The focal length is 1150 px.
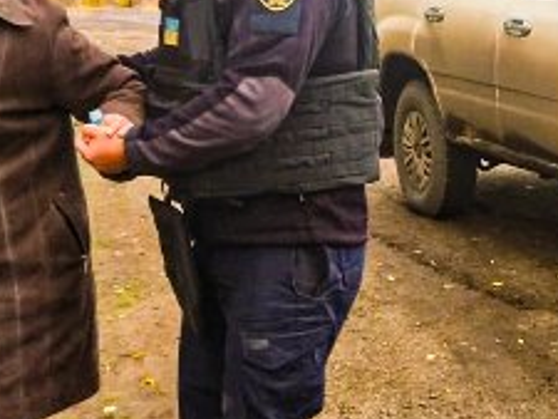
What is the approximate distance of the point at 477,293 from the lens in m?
5.46

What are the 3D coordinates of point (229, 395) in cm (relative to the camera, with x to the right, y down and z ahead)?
(-11, 43, 268)

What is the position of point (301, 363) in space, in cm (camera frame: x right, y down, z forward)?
(5, 35, 261)

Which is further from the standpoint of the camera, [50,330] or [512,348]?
[512,348]

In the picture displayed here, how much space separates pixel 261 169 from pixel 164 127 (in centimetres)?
23

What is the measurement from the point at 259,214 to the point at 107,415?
2.01m

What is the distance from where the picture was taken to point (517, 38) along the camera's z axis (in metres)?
5.60

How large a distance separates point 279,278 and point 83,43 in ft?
2.32

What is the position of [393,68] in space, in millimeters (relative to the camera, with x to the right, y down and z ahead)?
(696, -860, 6933)

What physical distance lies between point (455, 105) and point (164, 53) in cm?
382

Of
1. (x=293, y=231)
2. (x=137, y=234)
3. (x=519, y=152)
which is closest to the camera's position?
(x=293, y=231)

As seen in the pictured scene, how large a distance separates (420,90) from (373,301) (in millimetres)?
1698

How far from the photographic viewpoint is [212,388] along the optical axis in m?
2.89

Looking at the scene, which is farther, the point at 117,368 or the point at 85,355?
the point at 117,368

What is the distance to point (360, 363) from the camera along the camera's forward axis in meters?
4.70

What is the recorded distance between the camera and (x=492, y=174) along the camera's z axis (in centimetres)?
814

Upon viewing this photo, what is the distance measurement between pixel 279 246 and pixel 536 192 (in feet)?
17.2

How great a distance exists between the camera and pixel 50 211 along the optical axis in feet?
8.74

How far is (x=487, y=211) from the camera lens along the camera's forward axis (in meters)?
7.08

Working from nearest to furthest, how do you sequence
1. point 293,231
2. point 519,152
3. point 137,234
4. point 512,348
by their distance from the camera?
point 293,231 → point 512,348 → point 519,152 → point 137,234

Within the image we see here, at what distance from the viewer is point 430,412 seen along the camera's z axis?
4.16m

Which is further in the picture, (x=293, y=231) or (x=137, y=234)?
(x=137, y=234)

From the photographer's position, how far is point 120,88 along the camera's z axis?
2700mm
